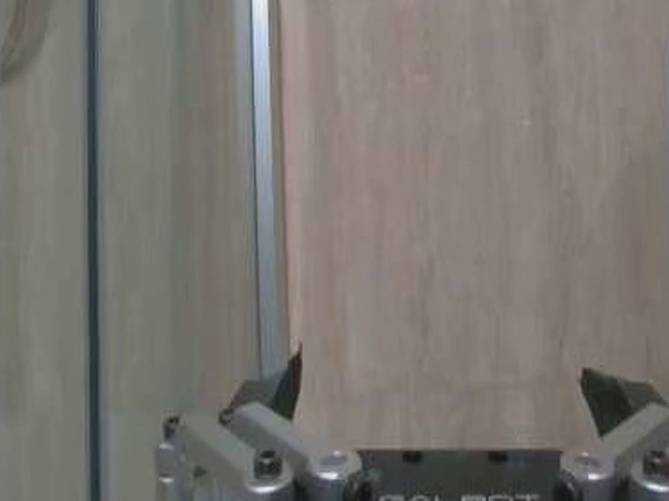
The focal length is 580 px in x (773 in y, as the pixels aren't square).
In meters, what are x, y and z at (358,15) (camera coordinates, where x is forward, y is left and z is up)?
(0.797, -0.034, 0.245)

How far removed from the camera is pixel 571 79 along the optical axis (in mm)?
731

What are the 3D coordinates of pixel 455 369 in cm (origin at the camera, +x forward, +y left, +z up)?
(73.9, -15.5, -11.5)

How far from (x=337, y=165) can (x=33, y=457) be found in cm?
46.2

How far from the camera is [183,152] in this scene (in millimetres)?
598

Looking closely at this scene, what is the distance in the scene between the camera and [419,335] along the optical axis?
74.9cm

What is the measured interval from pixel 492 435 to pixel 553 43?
1.301 ft

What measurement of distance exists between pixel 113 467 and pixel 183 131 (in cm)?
25.3

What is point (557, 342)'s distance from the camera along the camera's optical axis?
718mm

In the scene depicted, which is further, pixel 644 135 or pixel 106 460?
pixel 644 135

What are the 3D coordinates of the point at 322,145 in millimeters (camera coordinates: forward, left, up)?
(793, 14, 106)

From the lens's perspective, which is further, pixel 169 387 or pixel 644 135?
pixel 644 135

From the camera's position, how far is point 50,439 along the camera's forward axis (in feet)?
1.368

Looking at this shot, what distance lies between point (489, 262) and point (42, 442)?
1.681 ft

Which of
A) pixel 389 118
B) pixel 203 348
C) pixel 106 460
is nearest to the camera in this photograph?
pixel 106 460

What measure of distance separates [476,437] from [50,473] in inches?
19.11

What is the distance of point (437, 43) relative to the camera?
77.1cm

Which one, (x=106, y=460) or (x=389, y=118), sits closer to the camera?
(x=106, y=460)

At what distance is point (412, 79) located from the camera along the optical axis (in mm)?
774

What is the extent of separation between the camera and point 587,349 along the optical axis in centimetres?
71.1

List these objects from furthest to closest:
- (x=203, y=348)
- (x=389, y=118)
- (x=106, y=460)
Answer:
(x=389, y=118) → (x=203, y=348) → (x=106, y=460)

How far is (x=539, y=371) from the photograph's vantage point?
2.362 feet

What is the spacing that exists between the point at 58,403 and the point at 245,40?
0.458 m
